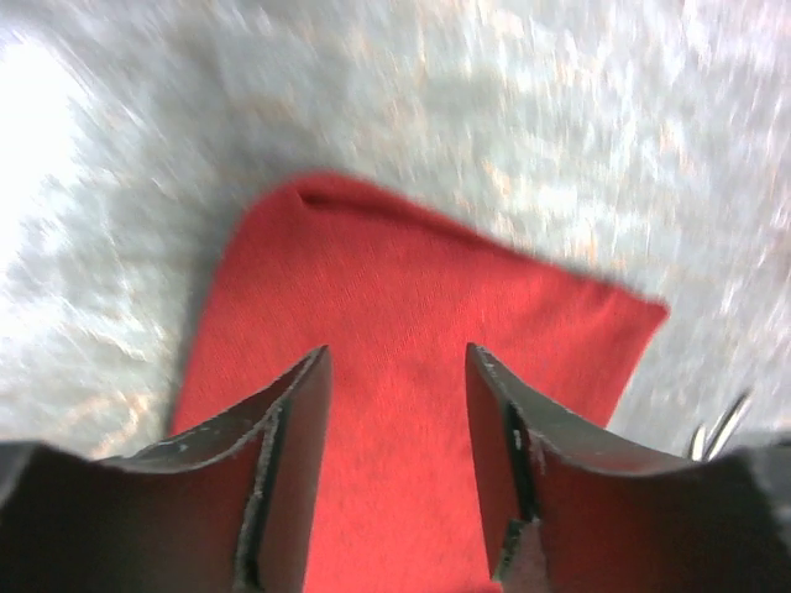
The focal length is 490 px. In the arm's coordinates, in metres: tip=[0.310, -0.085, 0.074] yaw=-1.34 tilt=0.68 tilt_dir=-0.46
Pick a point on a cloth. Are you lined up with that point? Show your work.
Cloth: at (334, 262)
Going straight down, the gripper lands at: (328, 295)
Gap right in the picture ≈ 0.002 m
Gap up in the picture ≈ 0.015 m
Picture right, in the arm's axes = (cos(yaw), sin(yaw)) = (cos(-1.34), sin(-1.34)) = (0.229, -0.973)
Picture up, in the arm's axes = (-sin(yaw), cos(yaw)) = (0.973, 0.229)
Move = gap right · picture right + gap up · picture up = 0.002 · (0.229, -0.973) + 0.015 · (0.973, 0.229) = (0.015, 0.001) m
Goal = tip + move = (0.310, -0.085) + (0.015, 0.001) = (0.325, -0.084) m
Distance to move = √(0.015² + 0.001²) = 0.015 m
Lined up (within 0.02 m)? 0.015 < 0.02, so yes
